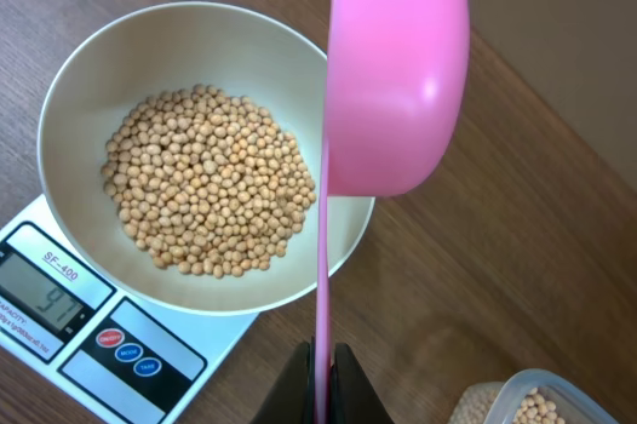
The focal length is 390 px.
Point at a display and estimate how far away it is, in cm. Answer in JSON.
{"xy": [16, 276], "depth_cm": 22.8}
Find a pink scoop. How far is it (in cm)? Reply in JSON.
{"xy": [397, 52], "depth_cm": 9.9}
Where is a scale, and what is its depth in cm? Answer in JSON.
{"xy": [131, 353], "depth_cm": 23.9}
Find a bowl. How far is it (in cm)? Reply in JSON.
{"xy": [174, 46], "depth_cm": 22.9}
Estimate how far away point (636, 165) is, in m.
0.440
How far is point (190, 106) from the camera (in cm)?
24.9
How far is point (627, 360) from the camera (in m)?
0.401
